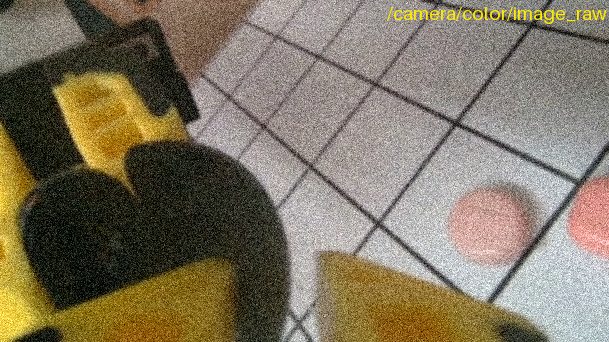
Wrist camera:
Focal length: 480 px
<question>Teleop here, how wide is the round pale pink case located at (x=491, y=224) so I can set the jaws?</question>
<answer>Around 4.8 cm.</answer>
